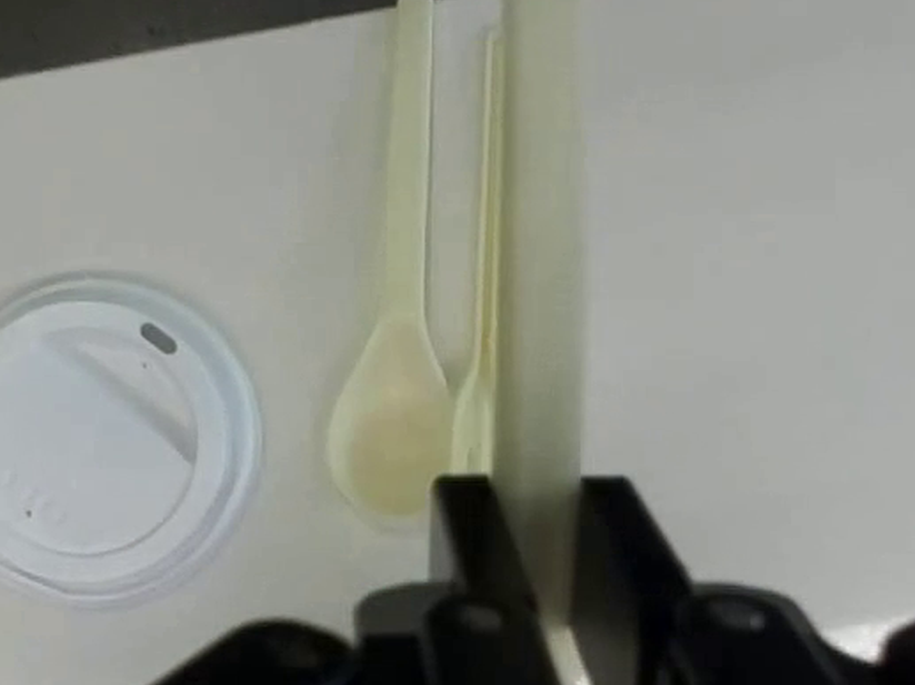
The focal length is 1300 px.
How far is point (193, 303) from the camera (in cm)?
36.3
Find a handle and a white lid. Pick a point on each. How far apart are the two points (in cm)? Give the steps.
Handle: pixel (411, 15), depth ≈ 36.1 cm
White lid: pixel (96, 427), depth ≈ 34.8 cm
Offset across the image ≈ 14.3 cm
Depth offset = 36.1 - 34.8 = 1.3 cm
Straight-line distance = sqrt(offset across the image^2 + depth offset^2) = sqrt(14.3^2 + 1.3^2) = 14.4 cm
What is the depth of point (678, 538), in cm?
36.3
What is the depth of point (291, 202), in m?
0.362
